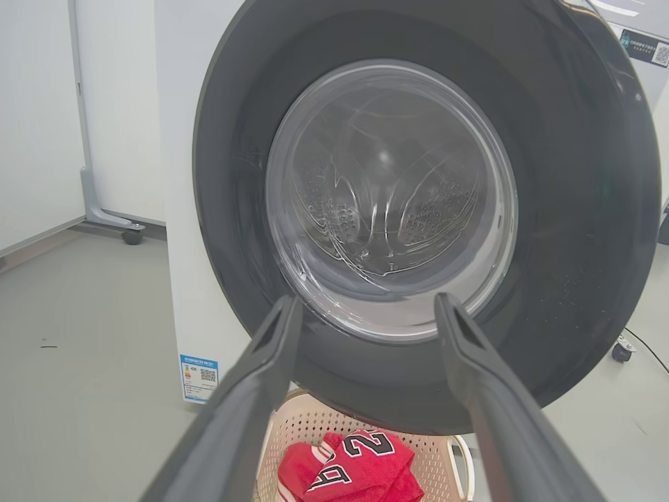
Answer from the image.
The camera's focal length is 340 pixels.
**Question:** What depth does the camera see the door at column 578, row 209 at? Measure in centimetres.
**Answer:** around 18.8 centimetres

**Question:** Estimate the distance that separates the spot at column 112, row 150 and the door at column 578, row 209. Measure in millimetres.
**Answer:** around 1223 millimetres

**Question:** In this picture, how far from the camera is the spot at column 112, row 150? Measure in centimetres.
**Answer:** around 105.9 centimetres

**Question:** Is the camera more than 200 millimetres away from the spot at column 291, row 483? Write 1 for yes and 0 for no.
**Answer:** 1

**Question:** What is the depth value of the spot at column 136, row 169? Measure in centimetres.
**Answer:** around 107.7 centimetres

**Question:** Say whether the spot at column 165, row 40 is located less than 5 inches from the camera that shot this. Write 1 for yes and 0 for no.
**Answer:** 0

